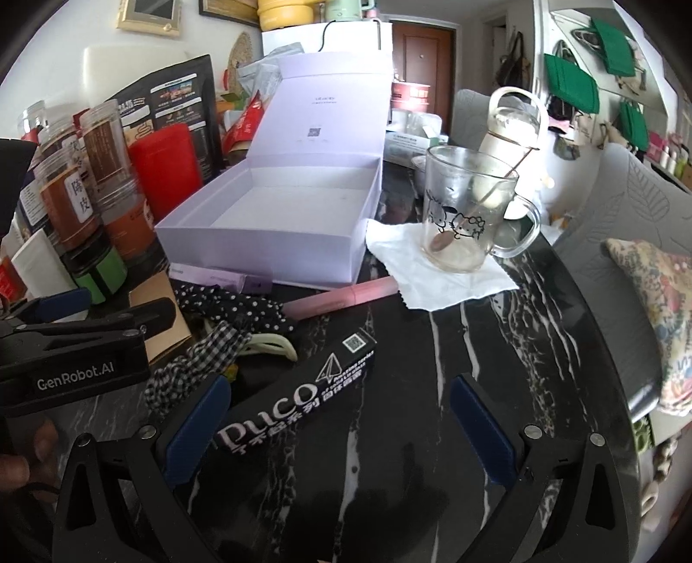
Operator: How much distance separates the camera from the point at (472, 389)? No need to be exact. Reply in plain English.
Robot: Its depth is about 9 cm.
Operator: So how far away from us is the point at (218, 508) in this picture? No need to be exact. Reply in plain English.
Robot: About 11 cm from the camera.
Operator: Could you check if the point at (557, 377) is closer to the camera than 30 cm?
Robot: yes
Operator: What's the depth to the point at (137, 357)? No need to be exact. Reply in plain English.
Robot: It's roughly 8 cm from the lens.
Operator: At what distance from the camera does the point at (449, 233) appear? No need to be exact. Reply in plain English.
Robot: Roughly 21 cm from the viewpoint.
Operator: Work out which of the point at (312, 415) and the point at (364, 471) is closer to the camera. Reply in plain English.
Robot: Pretty sure it's the point at (364, 471).
